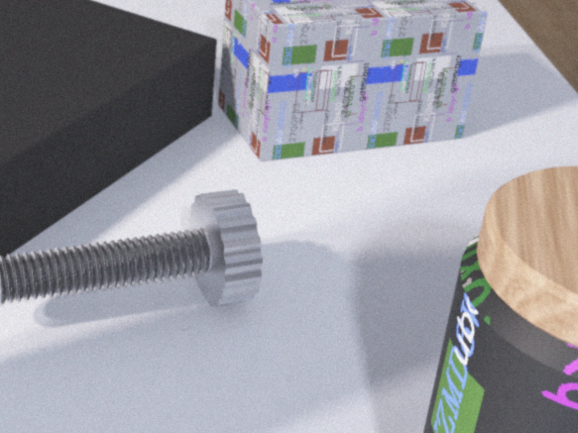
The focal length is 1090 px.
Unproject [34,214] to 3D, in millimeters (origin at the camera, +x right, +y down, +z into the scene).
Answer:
(-115, -1, 488)

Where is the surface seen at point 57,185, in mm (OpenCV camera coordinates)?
(-106, -14, 498)

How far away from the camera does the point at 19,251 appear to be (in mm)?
486

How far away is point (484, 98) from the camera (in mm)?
671

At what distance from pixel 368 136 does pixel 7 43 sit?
0.646ft

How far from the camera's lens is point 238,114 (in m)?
0.597

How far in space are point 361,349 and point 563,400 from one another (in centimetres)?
17.9

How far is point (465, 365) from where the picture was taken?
301 mm

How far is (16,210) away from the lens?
47.5 centimetres

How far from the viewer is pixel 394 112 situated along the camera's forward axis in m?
0.592

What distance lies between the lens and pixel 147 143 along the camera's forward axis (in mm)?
558

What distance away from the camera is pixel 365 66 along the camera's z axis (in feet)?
1.865

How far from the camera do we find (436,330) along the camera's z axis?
0.467 m

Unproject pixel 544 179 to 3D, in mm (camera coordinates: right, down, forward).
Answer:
(74, -11, 316)
